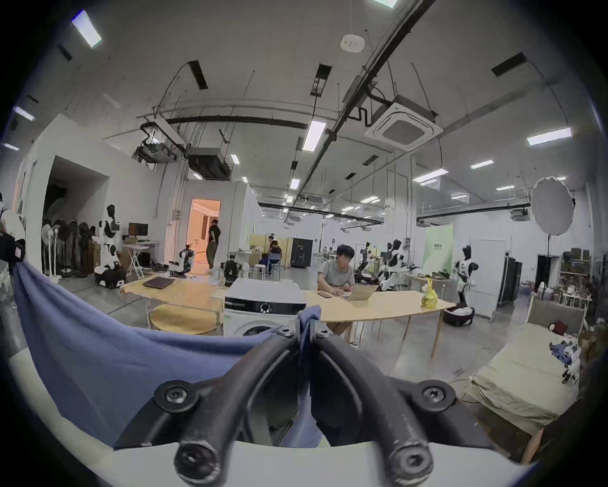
The spot at pixel [249, 298] lies at roughly 115 cm from the camera.
The camera sees the spot at pixel [351, 103] at a depth of 232 cm.
The spot at pixel [447, 231] is at a depth of 363 cm.
The spot at pixel [307, 102] sits 335 cm from the camera.
The image puts the spot at pixel [334, 153] at a depth of 693 cm.
